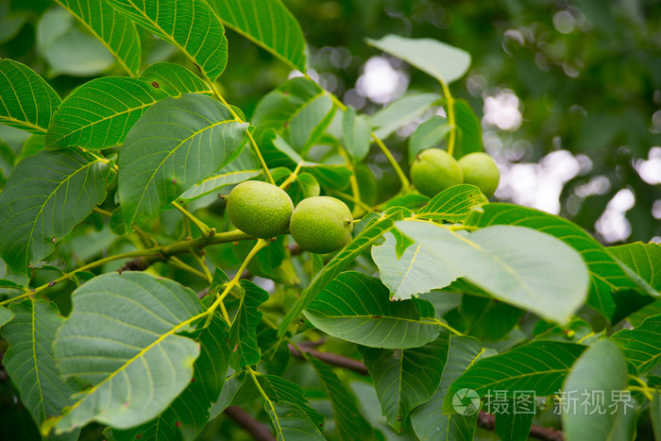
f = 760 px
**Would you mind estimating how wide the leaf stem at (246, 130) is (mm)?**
3

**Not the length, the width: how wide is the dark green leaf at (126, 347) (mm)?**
80

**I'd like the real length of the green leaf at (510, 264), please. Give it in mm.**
108

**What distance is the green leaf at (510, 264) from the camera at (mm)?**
412

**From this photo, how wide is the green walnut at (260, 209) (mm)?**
40

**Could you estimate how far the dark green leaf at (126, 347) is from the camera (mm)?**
444

